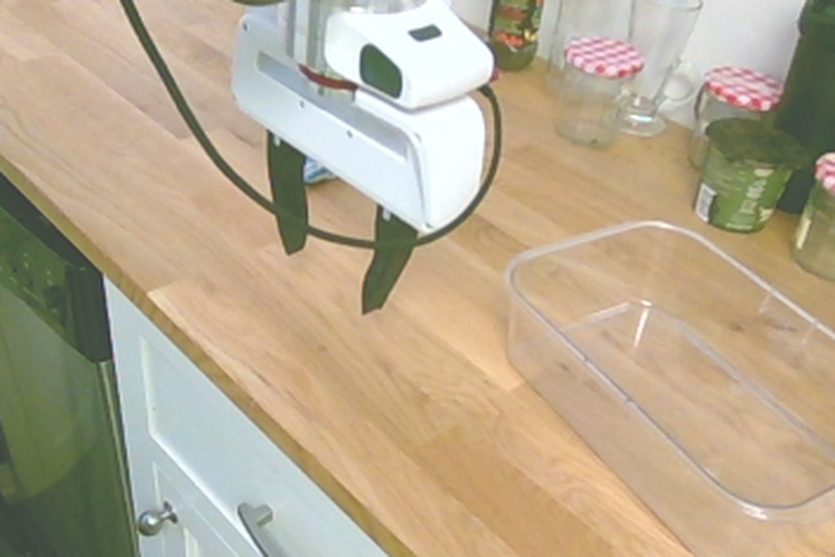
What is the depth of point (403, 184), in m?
0.539
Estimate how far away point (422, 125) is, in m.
0.500
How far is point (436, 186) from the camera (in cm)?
51.6
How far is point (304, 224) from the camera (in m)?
0.667
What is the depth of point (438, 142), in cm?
50.3
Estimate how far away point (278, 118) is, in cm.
60.3
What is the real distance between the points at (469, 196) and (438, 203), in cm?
2.6
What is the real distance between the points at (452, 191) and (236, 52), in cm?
19.2
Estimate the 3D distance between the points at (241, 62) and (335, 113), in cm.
9.4
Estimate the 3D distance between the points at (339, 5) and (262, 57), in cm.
11.8
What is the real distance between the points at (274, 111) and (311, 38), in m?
0.102
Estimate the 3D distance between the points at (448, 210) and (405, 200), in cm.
2.8
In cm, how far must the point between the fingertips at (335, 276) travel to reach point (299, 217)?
4.9
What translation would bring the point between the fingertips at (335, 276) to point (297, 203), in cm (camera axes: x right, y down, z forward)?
-2.6, -5.1, -0.8
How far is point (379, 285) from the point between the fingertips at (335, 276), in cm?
6.0
